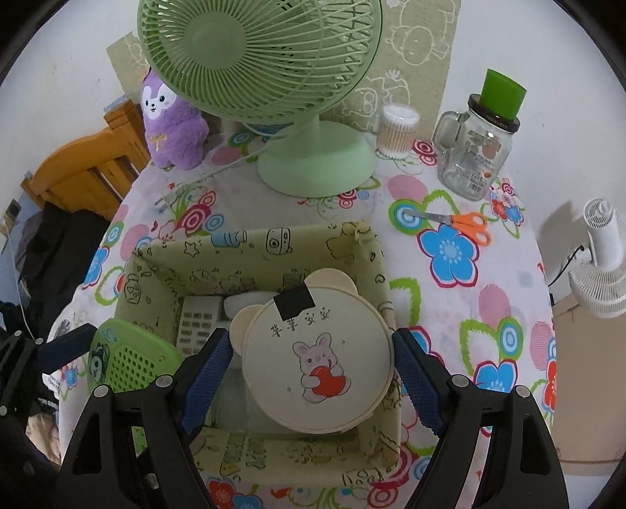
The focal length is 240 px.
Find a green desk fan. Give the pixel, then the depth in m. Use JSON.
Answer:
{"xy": [274, 78], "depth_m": 0.136}

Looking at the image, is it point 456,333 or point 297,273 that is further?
point 456,333

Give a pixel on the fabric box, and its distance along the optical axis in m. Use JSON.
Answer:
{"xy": [254, 251], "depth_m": 0.164}

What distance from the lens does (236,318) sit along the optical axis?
115 millimetres

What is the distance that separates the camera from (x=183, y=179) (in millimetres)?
345

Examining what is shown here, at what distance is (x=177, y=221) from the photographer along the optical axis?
0.302 metres

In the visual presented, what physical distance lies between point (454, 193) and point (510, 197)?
127 millimetres

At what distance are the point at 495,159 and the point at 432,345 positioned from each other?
23.7 cm

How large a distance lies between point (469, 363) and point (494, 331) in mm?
50

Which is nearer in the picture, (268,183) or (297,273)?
(297,273)

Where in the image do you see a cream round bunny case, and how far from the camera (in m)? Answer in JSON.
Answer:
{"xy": [317, 356], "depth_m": 0.107}

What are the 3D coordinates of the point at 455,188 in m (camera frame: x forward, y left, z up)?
(0.285, -0.204, 0.113)

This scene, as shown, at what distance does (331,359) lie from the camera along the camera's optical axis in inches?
4.17

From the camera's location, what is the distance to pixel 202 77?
0.441 ft

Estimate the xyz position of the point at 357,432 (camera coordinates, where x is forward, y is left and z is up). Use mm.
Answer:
(146, -34, -121)

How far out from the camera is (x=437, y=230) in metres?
0.266

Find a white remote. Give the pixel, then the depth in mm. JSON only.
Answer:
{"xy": [196, 321], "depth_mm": 203}

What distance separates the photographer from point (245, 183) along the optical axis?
0.322 meters

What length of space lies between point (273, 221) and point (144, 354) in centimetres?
21.5

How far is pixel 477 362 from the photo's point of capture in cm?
19.2

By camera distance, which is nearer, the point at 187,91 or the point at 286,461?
the point at 286,461
